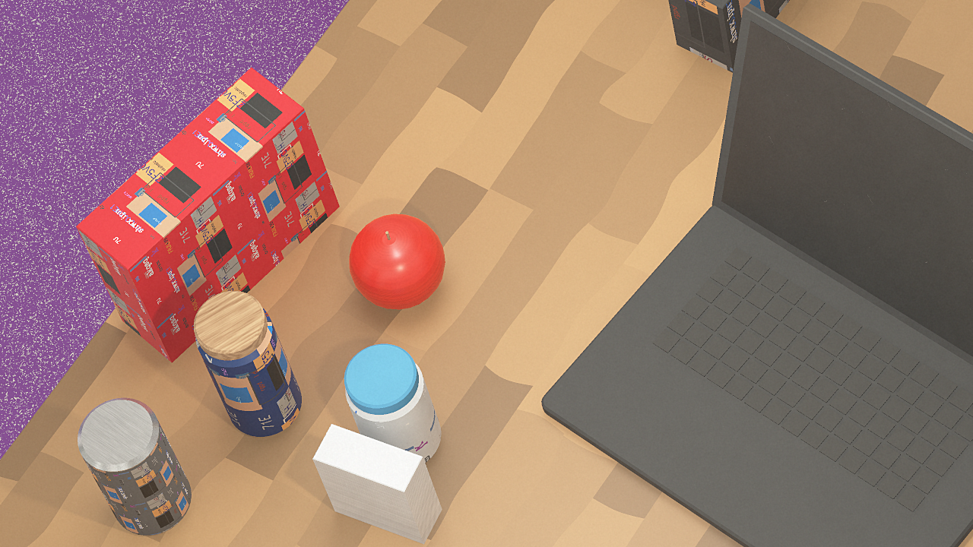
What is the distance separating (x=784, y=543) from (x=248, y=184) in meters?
0.53

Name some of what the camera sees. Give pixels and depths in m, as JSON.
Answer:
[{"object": "jar", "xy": [247, 364], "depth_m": 2.729}, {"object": "can", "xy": [134, 466], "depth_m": 2.704}]

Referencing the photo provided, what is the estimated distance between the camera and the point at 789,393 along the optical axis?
2.77 meters

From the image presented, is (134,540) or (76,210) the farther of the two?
(76,210)

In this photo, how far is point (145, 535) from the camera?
280.0 cm

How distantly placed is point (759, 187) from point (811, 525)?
0.962 ft

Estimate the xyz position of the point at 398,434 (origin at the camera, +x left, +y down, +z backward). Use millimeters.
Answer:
(70, 128, -2740)

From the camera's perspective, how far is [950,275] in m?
2.72

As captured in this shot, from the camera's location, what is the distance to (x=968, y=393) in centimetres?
274.1

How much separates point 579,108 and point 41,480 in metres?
0.56

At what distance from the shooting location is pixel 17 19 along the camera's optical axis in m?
4.27

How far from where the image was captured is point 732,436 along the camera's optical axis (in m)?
2.75

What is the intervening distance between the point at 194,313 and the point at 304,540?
22.3cm

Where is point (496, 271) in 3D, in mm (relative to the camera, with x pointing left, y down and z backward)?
(-8, -2, -2882)

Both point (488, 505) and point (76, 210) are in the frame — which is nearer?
point (488, 505)

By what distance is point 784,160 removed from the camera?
2.78 metres

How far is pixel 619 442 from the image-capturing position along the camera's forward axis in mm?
2768
